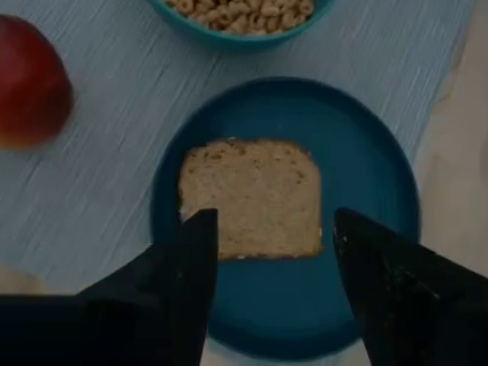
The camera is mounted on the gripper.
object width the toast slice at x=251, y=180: 4 inches.
